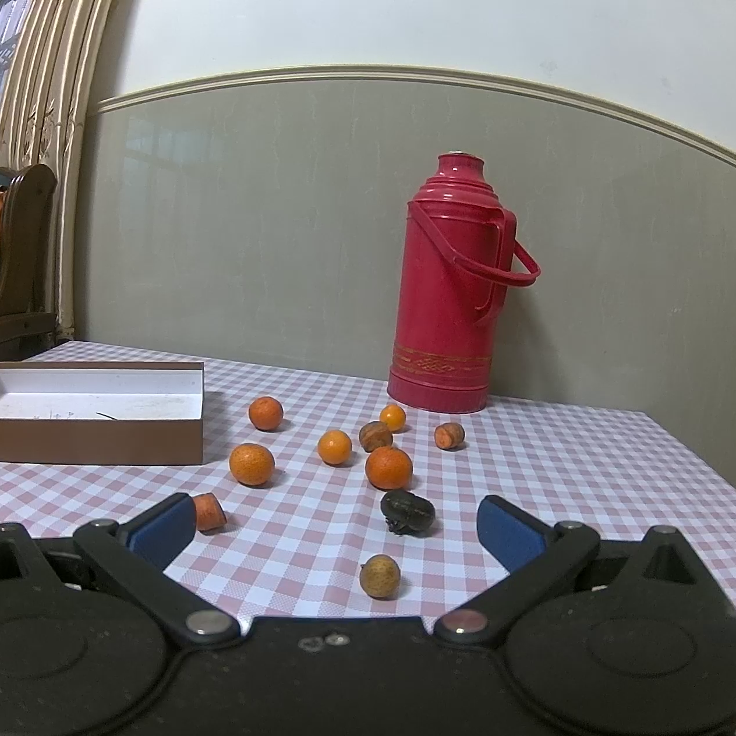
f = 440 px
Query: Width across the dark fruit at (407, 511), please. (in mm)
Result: Approximately 43 millimeters.
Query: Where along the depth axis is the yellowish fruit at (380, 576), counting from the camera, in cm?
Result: Close to 24.1 centimeters.
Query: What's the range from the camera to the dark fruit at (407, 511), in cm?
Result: 30.5 centimeters or so.
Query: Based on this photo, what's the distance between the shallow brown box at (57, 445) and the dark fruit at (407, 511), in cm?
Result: Close to 32.0 centimeters.
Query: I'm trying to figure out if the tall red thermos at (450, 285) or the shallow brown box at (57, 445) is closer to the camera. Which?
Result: That would be the shallow brown box.
